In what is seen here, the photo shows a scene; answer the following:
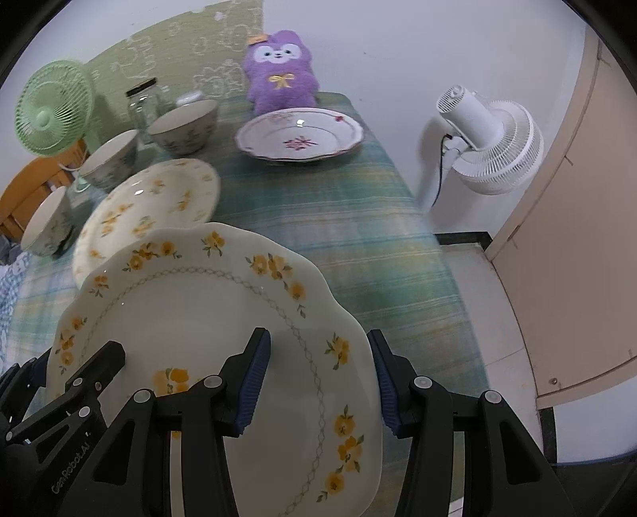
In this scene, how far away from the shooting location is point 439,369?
16.3 centimetres

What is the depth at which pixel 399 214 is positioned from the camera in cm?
24.9

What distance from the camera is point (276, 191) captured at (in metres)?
0.269

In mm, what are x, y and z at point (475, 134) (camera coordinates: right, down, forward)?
(364, -318, 409)

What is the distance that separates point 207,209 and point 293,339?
0.525ft

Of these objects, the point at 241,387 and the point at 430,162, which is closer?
the point at 241,387

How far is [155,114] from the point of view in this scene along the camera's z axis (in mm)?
339

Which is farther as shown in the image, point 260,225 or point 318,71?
point 318,71

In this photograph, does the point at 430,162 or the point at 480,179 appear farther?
the point at 430,162

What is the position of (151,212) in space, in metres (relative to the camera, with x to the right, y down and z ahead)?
(-0.208, -0.075, 0.250)

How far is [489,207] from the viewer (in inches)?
36.51

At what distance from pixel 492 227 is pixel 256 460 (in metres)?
1.396

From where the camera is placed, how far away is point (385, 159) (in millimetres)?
311

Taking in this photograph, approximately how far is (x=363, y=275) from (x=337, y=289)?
0.026 metres

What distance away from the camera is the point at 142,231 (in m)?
0.235

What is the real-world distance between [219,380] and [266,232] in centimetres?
17.8

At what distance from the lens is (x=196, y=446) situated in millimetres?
48

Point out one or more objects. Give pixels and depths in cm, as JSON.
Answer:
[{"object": "pink-flower plate", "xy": [298, 135], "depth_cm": 33.5}, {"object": "larger round yellow-flower plate", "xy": [147, 203], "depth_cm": 25.7}, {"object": "white fan", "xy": [490, 139], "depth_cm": 40.1}]
